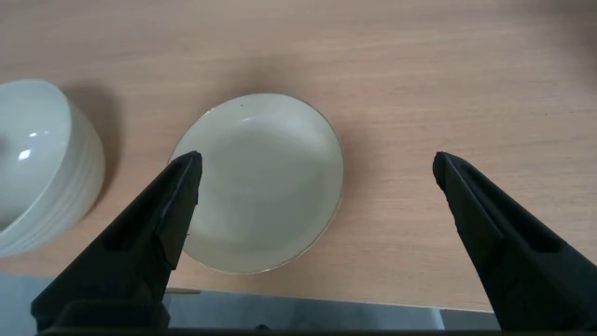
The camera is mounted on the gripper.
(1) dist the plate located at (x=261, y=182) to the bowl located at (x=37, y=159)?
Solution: roughly 8.7 in
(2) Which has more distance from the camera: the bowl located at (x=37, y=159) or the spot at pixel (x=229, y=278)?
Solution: the bowl located at (x=37, y=159)
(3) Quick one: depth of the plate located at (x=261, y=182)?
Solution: roughly 10.0 in
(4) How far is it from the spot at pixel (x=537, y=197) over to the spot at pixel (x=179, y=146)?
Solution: roughly 10.4 in
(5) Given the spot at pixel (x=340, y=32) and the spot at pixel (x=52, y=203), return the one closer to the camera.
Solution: the spot at pixel (x=52, y=203)
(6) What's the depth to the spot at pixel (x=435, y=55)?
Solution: roughly 10.2 in
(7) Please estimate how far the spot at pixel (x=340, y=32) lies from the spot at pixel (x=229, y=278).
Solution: roughly 9.5 in
